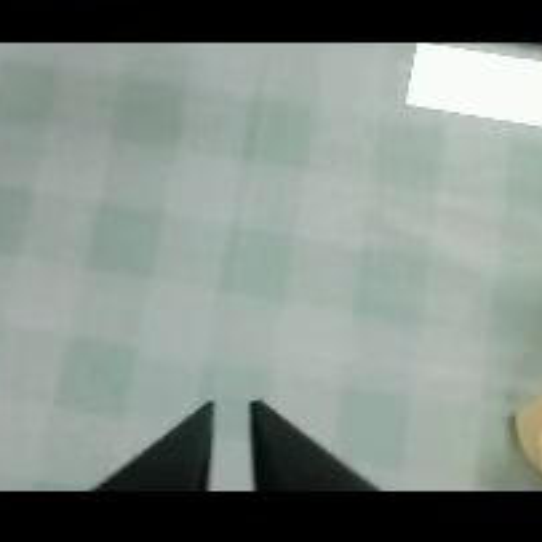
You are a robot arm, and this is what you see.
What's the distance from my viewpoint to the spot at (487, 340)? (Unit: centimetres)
Approximately 35.7 cm.
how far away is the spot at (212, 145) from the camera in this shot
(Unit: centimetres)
Approximately 37.3 cm.
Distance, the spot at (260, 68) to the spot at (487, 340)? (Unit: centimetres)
Approximately 21.2 cm.
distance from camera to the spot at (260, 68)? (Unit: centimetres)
Approximately 38.6 cm.
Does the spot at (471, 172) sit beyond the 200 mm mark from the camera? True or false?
True.
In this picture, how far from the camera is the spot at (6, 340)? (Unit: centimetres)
Approximately 33.9 cm.
